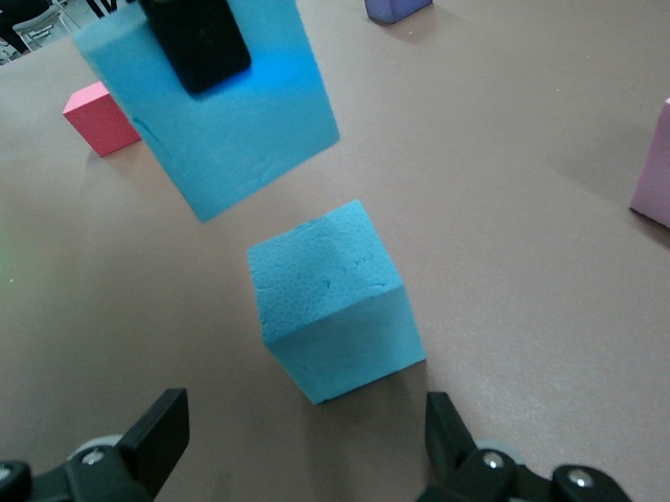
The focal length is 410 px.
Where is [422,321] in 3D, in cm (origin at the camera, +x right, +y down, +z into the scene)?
(4.5, 3.6, 21.4)

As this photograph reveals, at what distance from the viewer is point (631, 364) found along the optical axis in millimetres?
170

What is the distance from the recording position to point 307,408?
0.201 metres

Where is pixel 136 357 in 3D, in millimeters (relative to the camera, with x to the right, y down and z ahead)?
(-129, 67, 258)

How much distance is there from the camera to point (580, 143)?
0.864ft

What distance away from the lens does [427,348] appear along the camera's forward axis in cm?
20.2

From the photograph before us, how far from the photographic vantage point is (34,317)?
1.044ft

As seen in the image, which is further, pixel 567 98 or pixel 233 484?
pixel 567 98

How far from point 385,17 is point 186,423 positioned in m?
0.493

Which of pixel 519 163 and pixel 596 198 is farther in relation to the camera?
pixel 519 163

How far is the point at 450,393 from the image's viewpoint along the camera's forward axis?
184 mm

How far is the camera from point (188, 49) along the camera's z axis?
10.1 centimetres

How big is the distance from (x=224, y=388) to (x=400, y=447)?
102 millimetres

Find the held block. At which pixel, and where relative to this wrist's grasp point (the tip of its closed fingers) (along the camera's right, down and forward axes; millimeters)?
(209,105), offset (-24, -100, -53)

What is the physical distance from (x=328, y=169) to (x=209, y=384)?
7.27 inches

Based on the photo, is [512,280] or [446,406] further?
[512,280]

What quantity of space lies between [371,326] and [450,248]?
94mm

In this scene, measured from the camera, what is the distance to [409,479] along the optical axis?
167 millimetres
